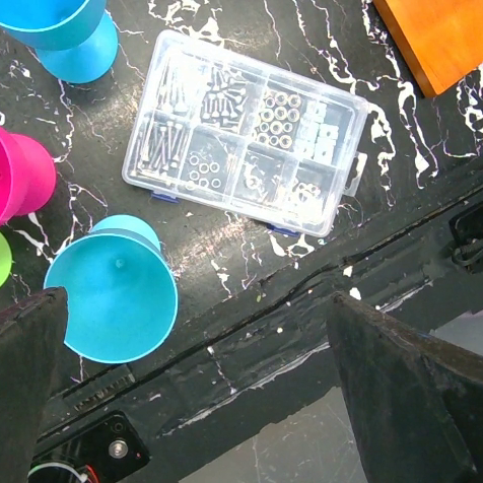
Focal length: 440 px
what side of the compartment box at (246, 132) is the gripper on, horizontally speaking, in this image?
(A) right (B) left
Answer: (B)
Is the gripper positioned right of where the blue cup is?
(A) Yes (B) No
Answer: (A)
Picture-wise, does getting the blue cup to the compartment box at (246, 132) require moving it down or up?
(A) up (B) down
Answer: (A)
